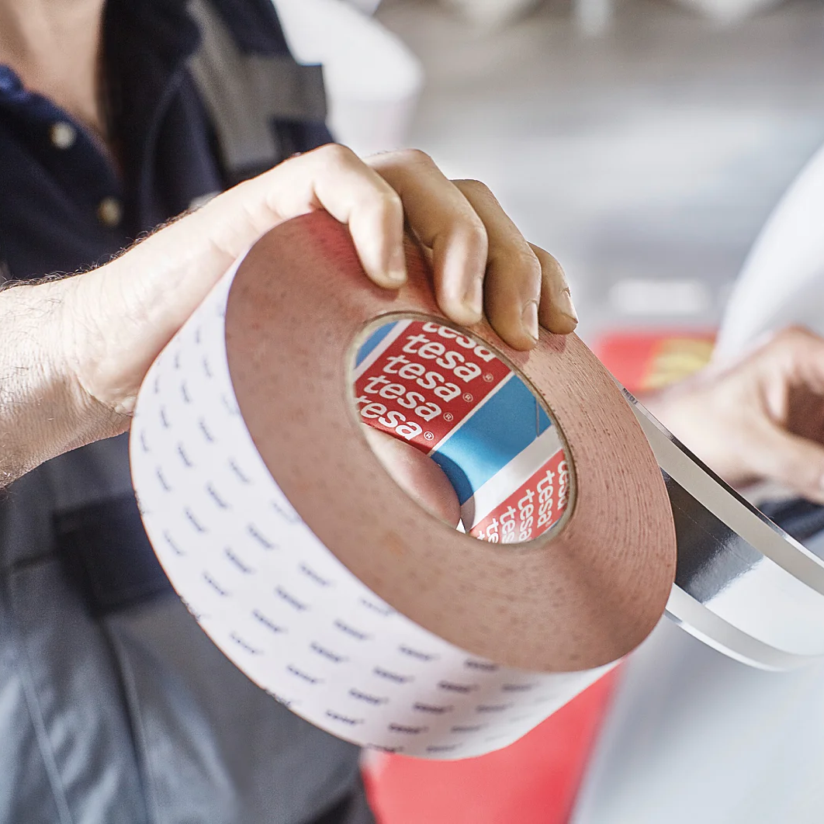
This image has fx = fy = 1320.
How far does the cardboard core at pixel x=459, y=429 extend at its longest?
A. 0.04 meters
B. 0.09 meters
B

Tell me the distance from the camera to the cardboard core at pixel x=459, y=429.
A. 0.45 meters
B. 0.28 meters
A

